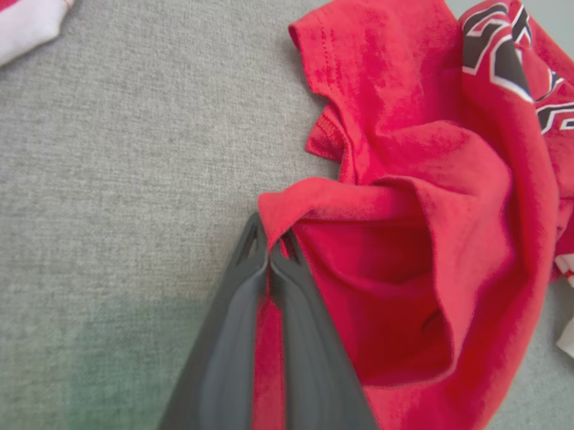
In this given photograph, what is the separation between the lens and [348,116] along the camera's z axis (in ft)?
0.459

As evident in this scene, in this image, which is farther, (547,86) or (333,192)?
(547,86)

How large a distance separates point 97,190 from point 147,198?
0.053 feet

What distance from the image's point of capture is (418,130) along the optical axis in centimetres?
13.5

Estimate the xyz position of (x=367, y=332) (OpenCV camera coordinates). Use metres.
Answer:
(0.029, 0.042, 0.110)

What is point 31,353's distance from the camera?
0.235 ft

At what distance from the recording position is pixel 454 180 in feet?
0.368

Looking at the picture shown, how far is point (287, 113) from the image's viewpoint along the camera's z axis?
0.453 ft

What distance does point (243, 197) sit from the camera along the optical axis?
11.4 centimetres

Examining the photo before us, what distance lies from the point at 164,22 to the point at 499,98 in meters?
0.155

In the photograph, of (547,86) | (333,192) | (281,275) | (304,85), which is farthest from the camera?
(547,86)

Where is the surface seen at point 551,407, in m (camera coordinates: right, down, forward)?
(0.149, 0.109, 0.170)

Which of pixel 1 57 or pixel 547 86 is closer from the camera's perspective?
pixel 1 57

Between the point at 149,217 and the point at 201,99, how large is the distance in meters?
0.056

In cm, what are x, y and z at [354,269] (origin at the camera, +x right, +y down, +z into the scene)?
(2.5, 2.0, 11.3)

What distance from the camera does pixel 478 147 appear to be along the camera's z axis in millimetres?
120

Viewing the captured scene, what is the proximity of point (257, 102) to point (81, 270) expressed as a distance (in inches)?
3.83

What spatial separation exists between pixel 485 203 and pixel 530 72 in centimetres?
12.2

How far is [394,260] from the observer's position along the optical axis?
11.2cm

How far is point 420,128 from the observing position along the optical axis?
0.136 m

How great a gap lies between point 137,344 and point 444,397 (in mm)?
111

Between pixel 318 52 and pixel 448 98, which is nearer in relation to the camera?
pixel 318 52

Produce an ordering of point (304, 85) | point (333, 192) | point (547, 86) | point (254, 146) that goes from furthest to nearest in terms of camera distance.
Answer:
point (547, 86) > point (304, 85) > point (254, 146) > point (333, 192)
